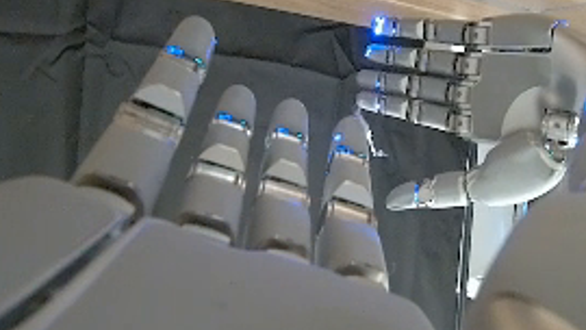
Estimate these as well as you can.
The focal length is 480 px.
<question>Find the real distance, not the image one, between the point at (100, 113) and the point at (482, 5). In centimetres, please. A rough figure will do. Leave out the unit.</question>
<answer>54</answer>
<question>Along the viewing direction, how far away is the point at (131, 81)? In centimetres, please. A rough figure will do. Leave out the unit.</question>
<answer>73</answer>
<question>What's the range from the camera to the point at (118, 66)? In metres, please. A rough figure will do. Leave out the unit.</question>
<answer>0.72</answer>
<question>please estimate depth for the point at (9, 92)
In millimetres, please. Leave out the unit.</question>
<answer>672</answer>
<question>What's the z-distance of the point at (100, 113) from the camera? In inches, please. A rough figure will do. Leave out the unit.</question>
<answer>29</answer>
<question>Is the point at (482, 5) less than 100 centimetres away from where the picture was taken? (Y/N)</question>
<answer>Y</answer>
